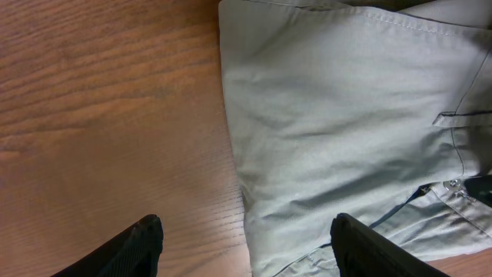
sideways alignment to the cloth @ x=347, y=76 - Right by 9 cm
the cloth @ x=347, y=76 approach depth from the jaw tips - 16 cm
